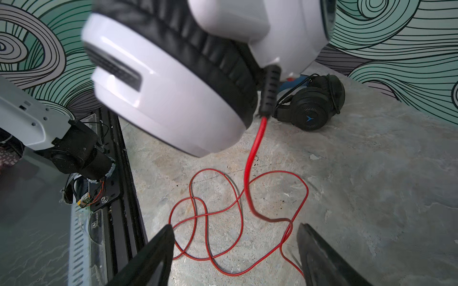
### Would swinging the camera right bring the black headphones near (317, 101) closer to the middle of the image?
Yes.

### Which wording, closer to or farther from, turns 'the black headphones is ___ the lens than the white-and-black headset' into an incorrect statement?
Closer to.

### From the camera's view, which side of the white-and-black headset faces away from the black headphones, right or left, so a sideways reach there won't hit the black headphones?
Left.

